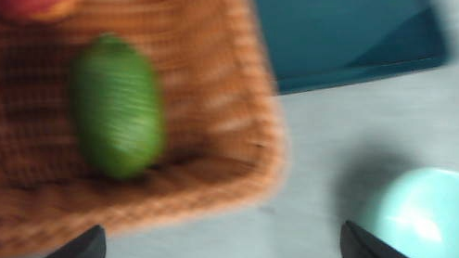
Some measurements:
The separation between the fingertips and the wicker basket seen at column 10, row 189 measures 17.8 cm.
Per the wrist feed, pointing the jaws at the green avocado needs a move up.
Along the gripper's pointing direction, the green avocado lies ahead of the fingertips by 12.9 cm.
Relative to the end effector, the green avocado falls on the left.
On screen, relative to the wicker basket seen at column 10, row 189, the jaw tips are lower.
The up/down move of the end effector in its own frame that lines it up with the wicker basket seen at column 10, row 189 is 4.6 cm down.
